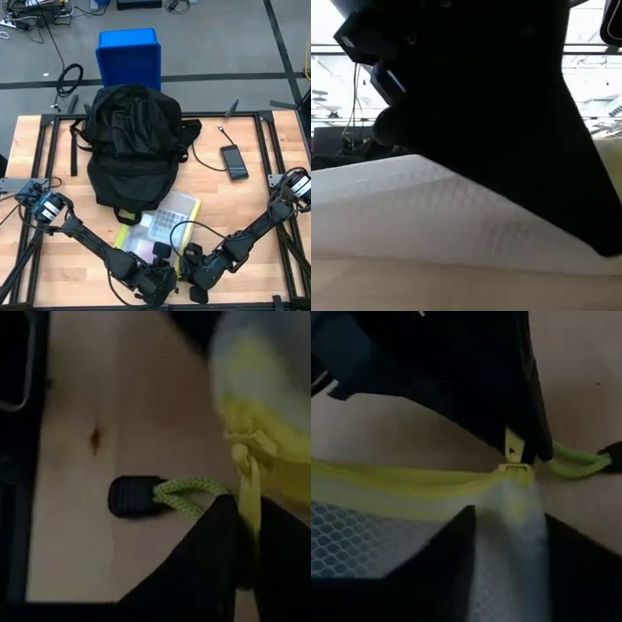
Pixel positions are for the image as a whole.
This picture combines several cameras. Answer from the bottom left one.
Input: Say the depth of point (x=124, y=455). Tell me briefly.
Output: Around 14.0 centimeters.
Input: What's the range from the camera to point (x=97, y=519)? Tell me briefly.
Output: Somewhere near 13.9 centimeters.
Input: how far between point (x=1, y=590) and the zipper slider located at (x=247, y=454)
Tell me briefly.
Output: Somewhere around 9.7 centimeters.
Input: whats closer to the camera point (x=150, y=351) or the zipper slider located at (x=247, y=454)
Tell me briefly.
Output: The zipper slider located at (x=247, y=454) is closer.
Input: Going by depth from the camera, is point (x=209, y=519) the nearer one relative to point (x=1, y=590)?
Output: Yes.
Input: How far away does point (x=31, y=389) sit from the point where this was shot? Tell me briefly.
Output: Maybe 15.9 centimeters.
Input: Let me know whether point (x=155, y=330) is farther from the camera than 30 centimeters.
Output: No.
